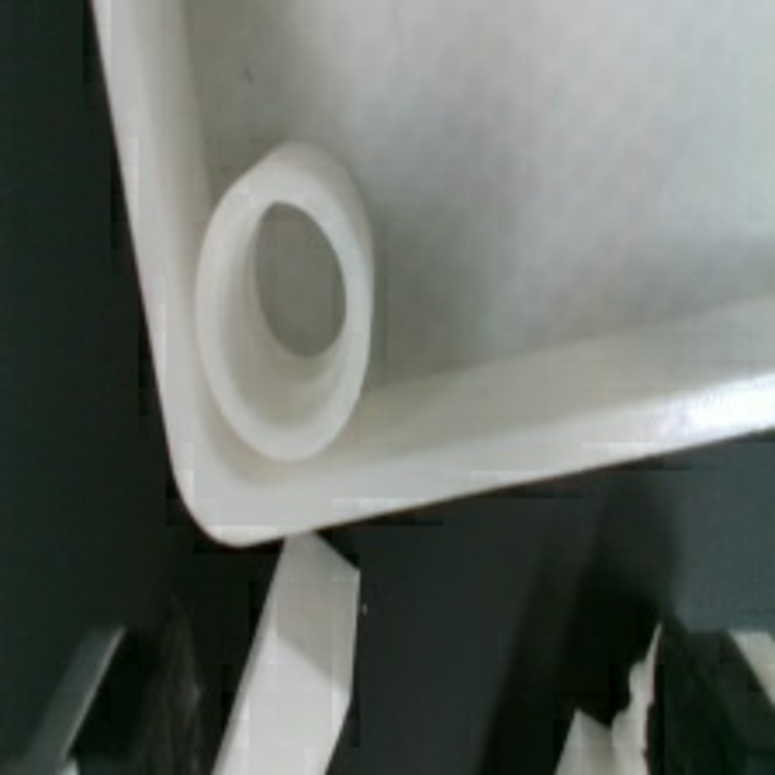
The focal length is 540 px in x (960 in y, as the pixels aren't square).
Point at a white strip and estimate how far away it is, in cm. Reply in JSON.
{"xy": [313, 659], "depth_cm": 12.4}
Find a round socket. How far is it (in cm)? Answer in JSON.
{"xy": [285, 306], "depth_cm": 13.1}
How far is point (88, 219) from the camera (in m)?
0.131
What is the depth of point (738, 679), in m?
0.071
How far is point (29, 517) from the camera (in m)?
0.146
